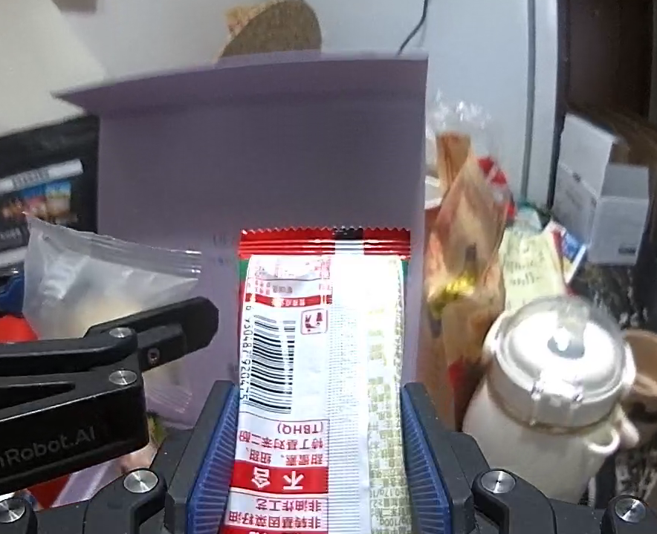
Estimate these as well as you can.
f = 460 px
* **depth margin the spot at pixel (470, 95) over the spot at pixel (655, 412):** 0.524 meters.
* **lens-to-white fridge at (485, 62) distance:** 0.764 meters.
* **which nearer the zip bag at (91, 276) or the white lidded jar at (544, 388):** The zip bag.
